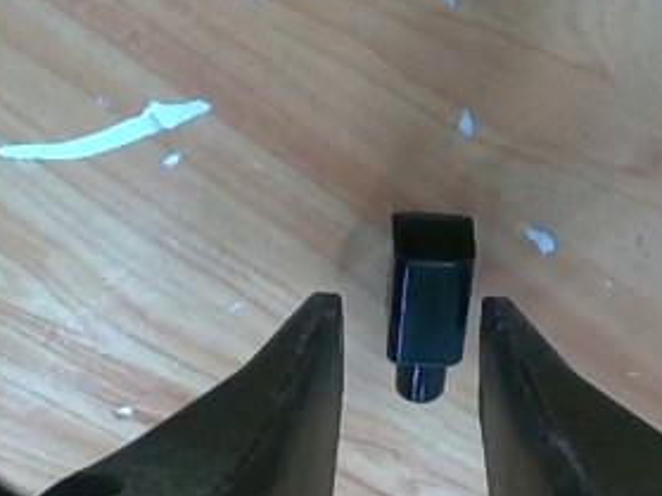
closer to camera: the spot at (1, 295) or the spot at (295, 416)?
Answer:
That's the spot at (295, 416).
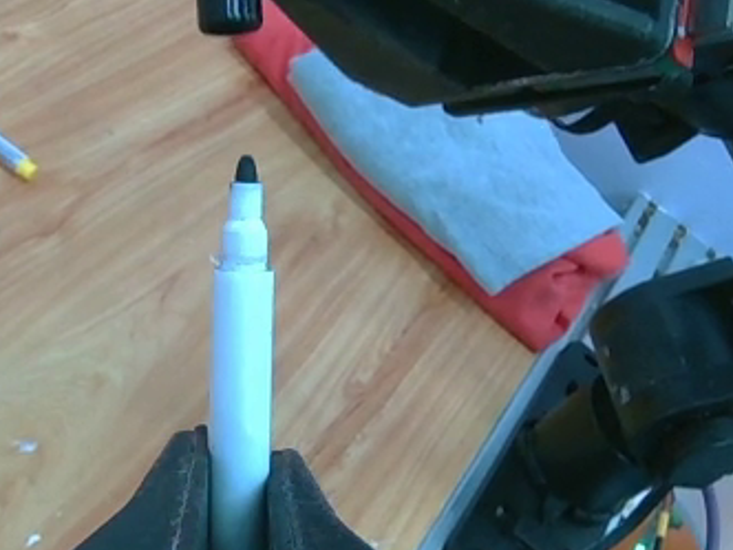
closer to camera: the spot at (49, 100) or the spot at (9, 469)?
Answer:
That's the spot at (9, 469).
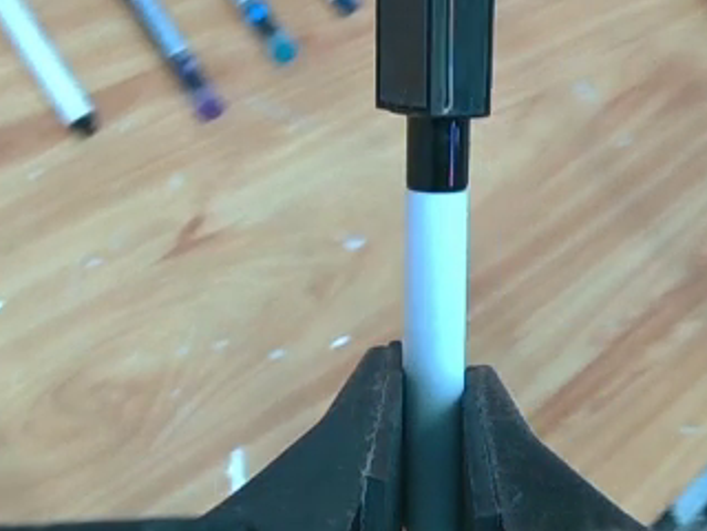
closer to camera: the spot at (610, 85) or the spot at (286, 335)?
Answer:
That's the spot at (286, 335).
